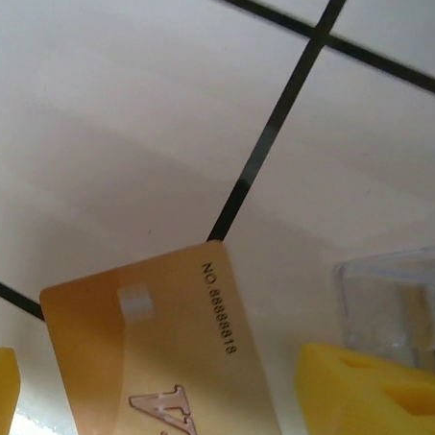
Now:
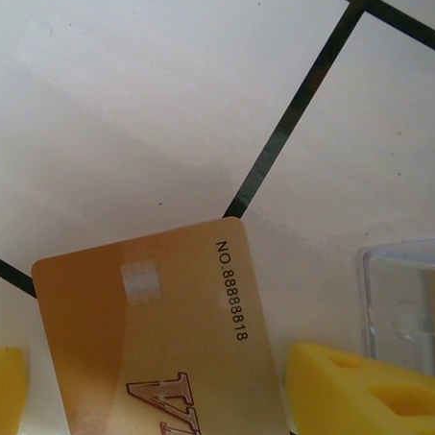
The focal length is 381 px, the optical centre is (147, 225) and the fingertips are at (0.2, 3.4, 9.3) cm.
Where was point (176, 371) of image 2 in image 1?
[172, 384]
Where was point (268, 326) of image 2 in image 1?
[255, 338]
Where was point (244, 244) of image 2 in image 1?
[227, 265]
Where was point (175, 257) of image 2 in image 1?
[165, 280]
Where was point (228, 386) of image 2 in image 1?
[221, 397]
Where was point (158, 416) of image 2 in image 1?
[159, 426]
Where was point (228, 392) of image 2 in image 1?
[221, 402]
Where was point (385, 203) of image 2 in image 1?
[355, 220]
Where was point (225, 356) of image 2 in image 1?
[216, 369]
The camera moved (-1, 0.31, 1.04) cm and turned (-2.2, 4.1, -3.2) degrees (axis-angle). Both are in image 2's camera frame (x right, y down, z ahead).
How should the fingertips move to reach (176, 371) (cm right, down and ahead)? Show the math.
Match in image 1: (172, 384)
Lens distortion: small
Corrected for the turn = (172, 384) rotated by (2.2, -4.1, 3.2) degrees = (136, 367)
Shift in x = 136 - 176 = -40 px
Pixels from centre = 136 - 147 = -11 px
Depth = (focal length · move right - pixels from centre · move ahead) / shift = (381 · (-1) - (-11) · 1.04) / (-40) = (-381 - (-11.44)) / (-40) = -369.56 / (-40) = 9.2 cm
Right of the camera = (x - centre x) · depth / focal length = (176 - 147) · 9.2 / 381 = 0.7 cm
Down from the camera = (y - centre y) · depth / focal length = (371 - 225) · 9.2 / 381 = 3.5 cm
Offset = (right, down, depth) - fingertips = (0.7, 3.5, 9.2) - (0.2, 3.4, 9.3) = (0.5, 0.1, -0.1) cm
Would the fingertips close on that exact spot? yes
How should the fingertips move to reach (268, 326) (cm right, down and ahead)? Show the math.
Match in image 1: (255, 338)
Lens distortion: small
Corrected for the turn = (255, 338) rotated by (2.2, -4.1, 3.2) degrees = (219, 325)
Shift in x = 219 - 268 = -49 px
Pixels from centre = 219 - 147 = 72 px
Depth = (focal length · move right - pixels from centre · move ahead) / shift = (381 · (-1) - 72 · 1.04) / (-49) = (-381 - 74.88) / (-49) = -455.88 / (-49) = 9.3 cm
Right of the camera = (x - centre x) · depth / focal length = (268 - 147) · 9.3 / 381 = 3.0 cm
Down from the camera = (y - centre y) · depth / focal length = (326 - 225) · 9.3 / 381 = 2.5 cm
Offset = (right, down, depth) - fingertips = (3.0, 2.5, 9.3) - (0.2, 3.4, 9.3) = (2.8, -0.9, 0.0) cm
Would the fingertips close on that exact spot? maybe
